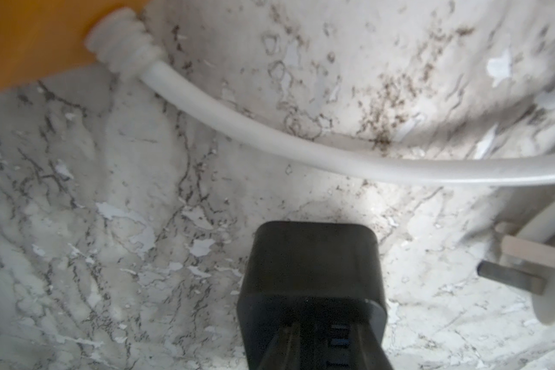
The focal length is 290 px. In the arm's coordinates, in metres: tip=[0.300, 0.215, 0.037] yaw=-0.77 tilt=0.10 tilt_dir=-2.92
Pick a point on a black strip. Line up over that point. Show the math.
Black strip: pixel (312, 263)
Spot straight below the gripper: (317, 344)
Gap right in the image ≈ -0.003 m
Gap up in the image ≈ 0.022 m
Image right, in the arm's axes = (cos(yaw), sin(yaw)) = (cos(-0.77), sin(-0.77)) = (0.718, -0.696)
Image up, in the arm's axes = (-sin(yaw), cos(yaw)) = (0.696, 0.718)
Move = gap right × image right + gap up × image up = -0.003 × (0.718, -0.696) + 0.022 × (0.696, 0.718) = (0.013, 0.018) m
New position = tip + move = (0.300, 0.215) + (0.013, 0.018) = (0.313, 0.233) m
Length of the move = √(0.013² + 0.018²) = 0.022 m
Already lined up (within 0.02 m)? 0.022 ≥ 0.02, so no
